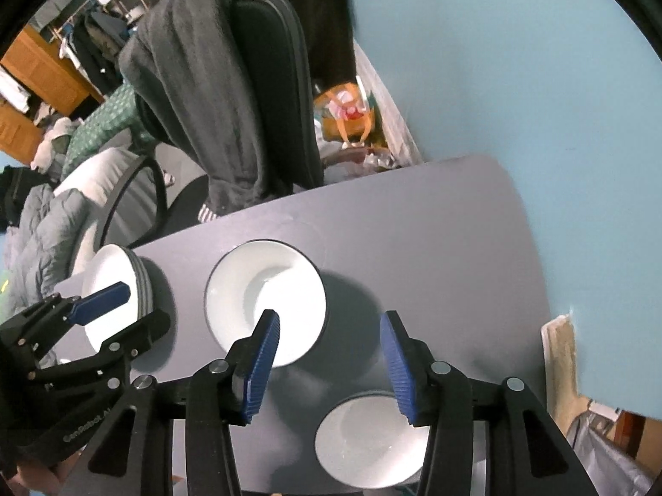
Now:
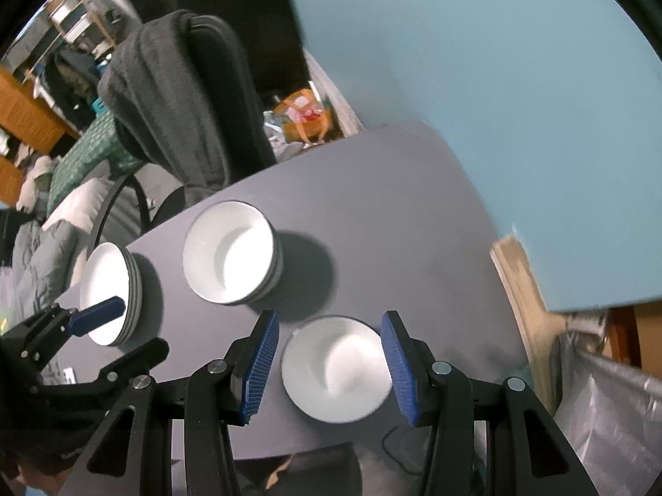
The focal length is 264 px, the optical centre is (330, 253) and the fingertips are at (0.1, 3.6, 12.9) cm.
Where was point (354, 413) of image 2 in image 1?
[379, 482]
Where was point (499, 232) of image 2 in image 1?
[554, 308]
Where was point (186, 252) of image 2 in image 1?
[209, 290]
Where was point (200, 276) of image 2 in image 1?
[225, 320]
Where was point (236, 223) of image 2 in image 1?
[274, 261]
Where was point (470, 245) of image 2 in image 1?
[523, 317]
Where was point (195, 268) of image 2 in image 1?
[220, 310]
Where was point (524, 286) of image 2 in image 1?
[565, 371]
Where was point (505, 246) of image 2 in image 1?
[559, 328]
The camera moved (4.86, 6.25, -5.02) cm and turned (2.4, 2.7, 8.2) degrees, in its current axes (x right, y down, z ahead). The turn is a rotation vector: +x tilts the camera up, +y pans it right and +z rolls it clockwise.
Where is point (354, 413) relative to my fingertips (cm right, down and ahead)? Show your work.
Same point in image 1: (379, 482)
Lens distortion: too large to triangulate
Depth by eye ~ 22.4 cm
Right of the camera ~ 2.3 cm
Down from the camera ~ 15.8 cm
Offset = (right, down, depth) - fingertips = (2.3, 15.8, 22.4) - (0.1, 3.6, 12.9) = (2.2, 12.2, 9.5) cm
Between the fingers? no
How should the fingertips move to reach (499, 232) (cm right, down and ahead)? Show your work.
Same point in image 1: (554, 308)
Lens distortion: too large to triangulate
Depth by eye ~ 28.1 cm
Right of the camera ~ 21.3 cm
Down from the camera ~ -2.7 cm
Offset = (right, down, depth) - fingertips = (21.3, -2.7, 28.1) - (0.1, 3.6, 12.9) = (21.2, -6.3, 15.2) cm
Between the fingers? no
